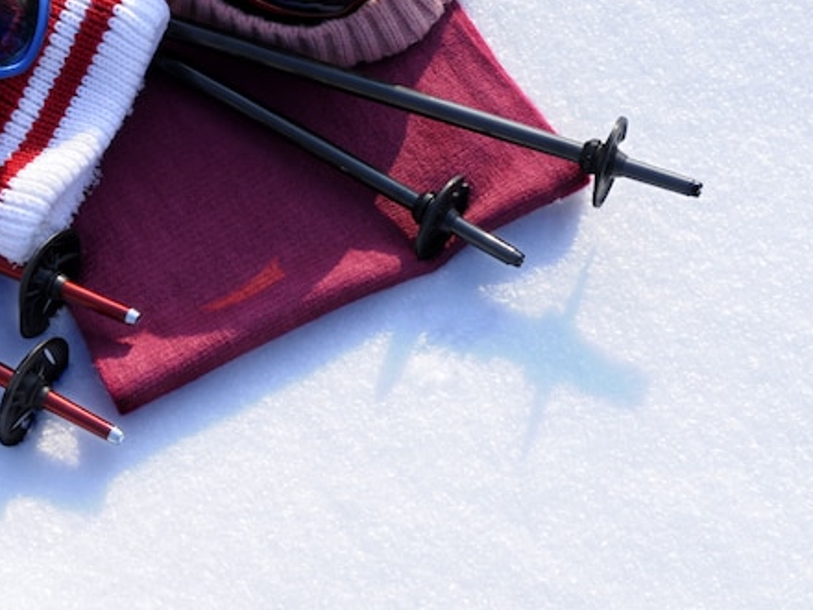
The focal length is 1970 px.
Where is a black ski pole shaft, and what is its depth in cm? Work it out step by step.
Pixel: (451, 113)
Edge pixels: (170, 24), (699, 191)
Size in pixels = sqrt((699 - 170)^2 + (191 - 24)^2) = 555 px
Real size ≈ 40.4 cm
Distance from the camera = focal length * real size / size in pixels = 1970 * 40.4 / 555 = 143.4 cm
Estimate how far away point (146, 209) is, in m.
1.46
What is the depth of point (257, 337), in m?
1.42
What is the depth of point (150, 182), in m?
1.47
